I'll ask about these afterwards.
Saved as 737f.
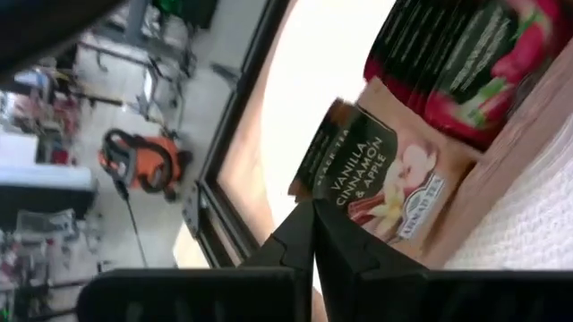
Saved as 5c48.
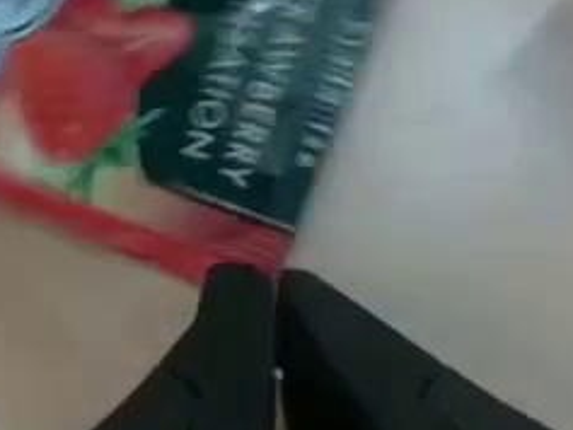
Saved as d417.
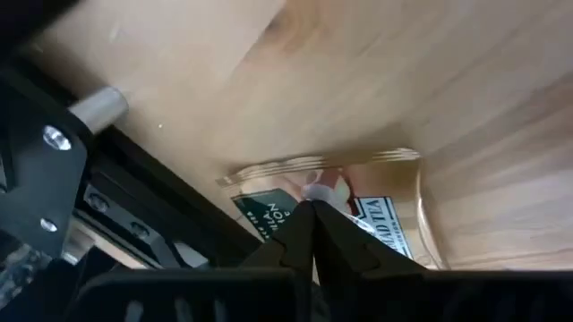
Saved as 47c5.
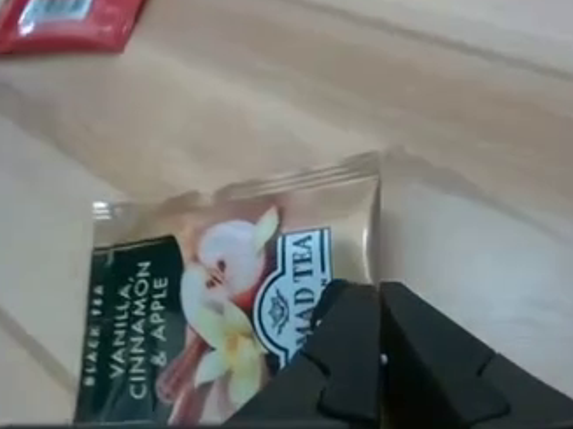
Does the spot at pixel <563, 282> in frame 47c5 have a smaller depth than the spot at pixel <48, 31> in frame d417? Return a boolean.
False

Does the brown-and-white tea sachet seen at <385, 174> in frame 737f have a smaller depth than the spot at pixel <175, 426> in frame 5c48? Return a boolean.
False

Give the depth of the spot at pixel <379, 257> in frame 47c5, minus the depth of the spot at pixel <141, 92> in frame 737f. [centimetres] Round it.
-306 centimeters

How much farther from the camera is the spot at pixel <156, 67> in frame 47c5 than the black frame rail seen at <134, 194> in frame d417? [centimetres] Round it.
7 centimeters

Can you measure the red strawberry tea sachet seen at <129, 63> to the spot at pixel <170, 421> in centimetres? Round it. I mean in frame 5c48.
7 centimeters

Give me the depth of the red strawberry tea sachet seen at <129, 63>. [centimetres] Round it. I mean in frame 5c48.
12 centimeters

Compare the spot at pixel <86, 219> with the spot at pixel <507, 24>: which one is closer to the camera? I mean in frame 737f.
The spot at pixel <507, 24>

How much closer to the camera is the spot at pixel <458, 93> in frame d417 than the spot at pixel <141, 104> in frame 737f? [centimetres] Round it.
306 centimeters

